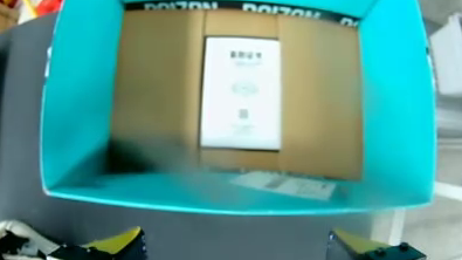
<question>Give me the width of the white paper label, please. Tell me briefly.</question>
<answer>About 11.2cm.</answer>
<question>the depth at the white paper label? Tell me briefly.</question>
<answer>Roughly 34.7cm from the viewpoint.</answer>
<question>What's the camera depth reading for the shoebox? Tell me briefly.</question>
<answer>34.7cm, roughly.</answer>
